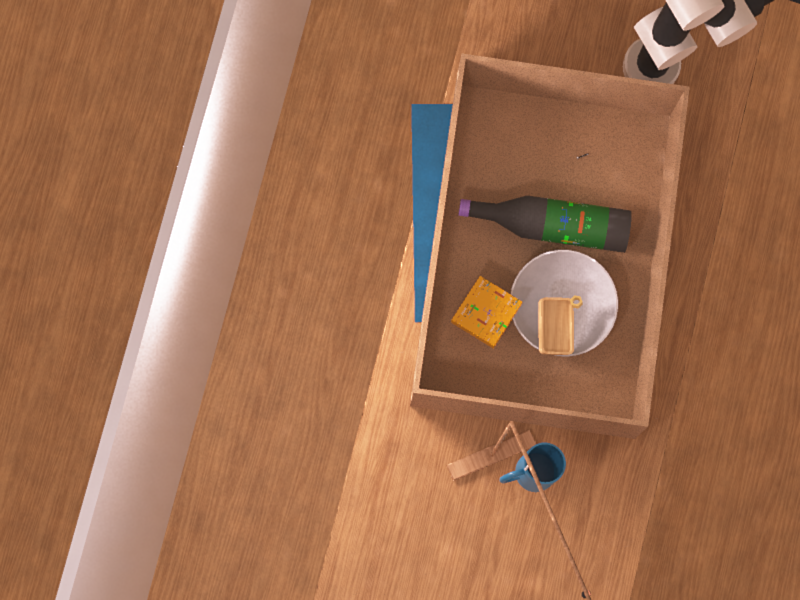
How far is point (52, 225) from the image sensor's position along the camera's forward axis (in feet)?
15.91

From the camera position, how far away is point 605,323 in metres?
3.96

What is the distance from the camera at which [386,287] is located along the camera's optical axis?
15.898 ft

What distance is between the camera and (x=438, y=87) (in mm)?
4931

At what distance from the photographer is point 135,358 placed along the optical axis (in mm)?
3520

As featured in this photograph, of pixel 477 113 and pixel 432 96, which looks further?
pixel 432 96

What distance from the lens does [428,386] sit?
3959 millimetres

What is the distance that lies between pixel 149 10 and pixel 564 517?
1.66 meters

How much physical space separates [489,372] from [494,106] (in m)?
0.48

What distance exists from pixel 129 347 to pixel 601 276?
90.3cm

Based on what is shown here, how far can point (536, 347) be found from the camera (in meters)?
3.92

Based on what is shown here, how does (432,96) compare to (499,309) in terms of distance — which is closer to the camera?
(499,309)

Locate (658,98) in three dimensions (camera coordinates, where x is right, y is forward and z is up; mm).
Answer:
(456, 3966, 355)

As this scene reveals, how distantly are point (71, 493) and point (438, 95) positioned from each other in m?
1.17

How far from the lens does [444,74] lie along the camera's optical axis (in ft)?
16.20

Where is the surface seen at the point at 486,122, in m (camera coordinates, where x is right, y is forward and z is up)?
(0.156, 4.049, 0.320)
